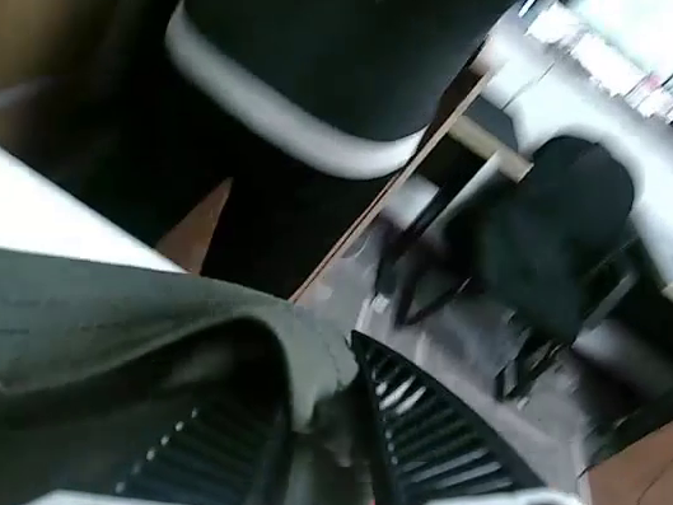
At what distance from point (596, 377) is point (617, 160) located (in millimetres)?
917

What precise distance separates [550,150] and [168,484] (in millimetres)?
1998

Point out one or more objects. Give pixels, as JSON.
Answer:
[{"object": "dark shirt", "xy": [76, 322]}]

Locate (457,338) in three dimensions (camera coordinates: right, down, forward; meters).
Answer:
(0.443, 0.318, 2.078)

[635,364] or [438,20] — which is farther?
[635,364]

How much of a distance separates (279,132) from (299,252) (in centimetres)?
19.5

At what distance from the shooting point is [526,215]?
193.6 centimetres

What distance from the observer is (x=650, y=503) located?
1600mm

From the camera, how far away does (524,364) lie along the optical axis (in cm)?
208.0

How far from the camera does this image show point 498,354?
2144mm

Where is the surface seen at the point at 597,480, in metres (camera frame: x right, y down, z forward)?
(0.867, 0.758, 1.863)

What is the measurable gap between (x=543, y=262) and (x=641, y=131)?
63.9cm

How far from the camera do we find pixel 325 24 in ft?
1.874

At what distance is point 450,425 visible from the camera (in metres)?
0.101

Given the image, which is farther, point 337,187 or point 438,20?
point 337,187

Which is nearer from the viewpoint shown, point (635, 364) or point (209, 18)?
point (209, 18)

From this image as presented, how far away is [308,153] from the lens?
658mm

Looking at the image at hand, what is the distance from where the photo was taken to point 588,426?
2.129m
